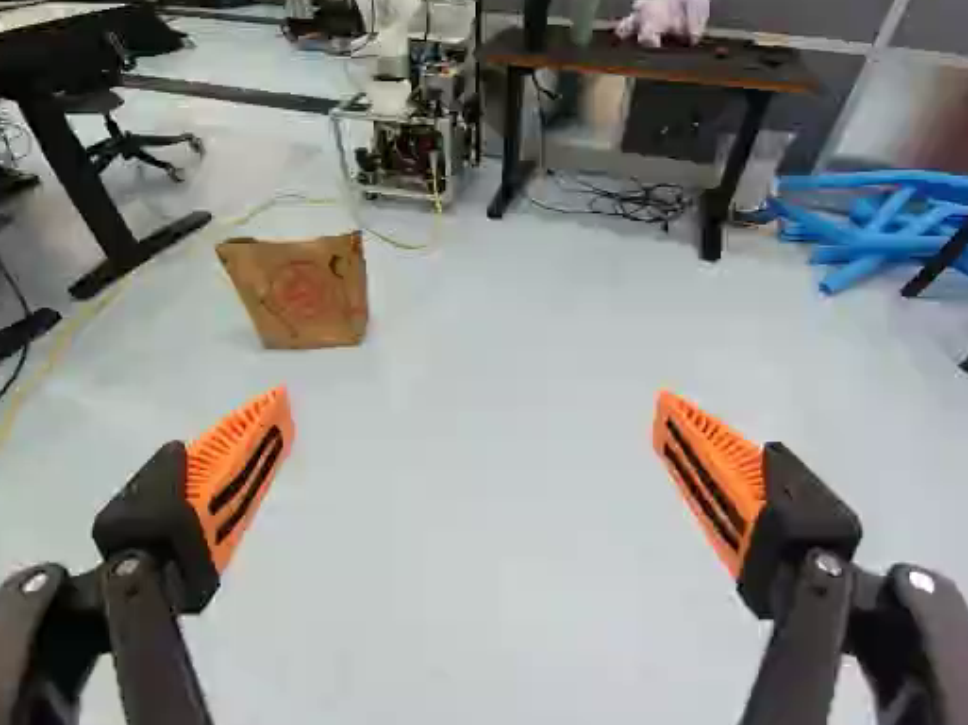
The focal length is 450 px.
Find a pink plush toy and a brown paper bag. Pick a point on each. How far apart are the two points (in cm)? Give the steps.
Pink plush toy: pixel (676, 14), depth ≈ 155.6 cm
Brown paper bag: pixel (302, 289), depth ≈ 128.9 cm
Difference in the image plane ≈ 153.5 cm
Depth difference = 155.6 − 128.9 = 26.7 cm
Straight-line distance = √(difference in the image plane² + depth difference²) = √(153.5² + 26.7²) = 155.8 cm
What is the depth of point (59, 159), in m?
1.347
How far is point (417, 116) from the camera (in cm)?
171.0
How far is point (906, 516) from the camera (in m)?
0.962
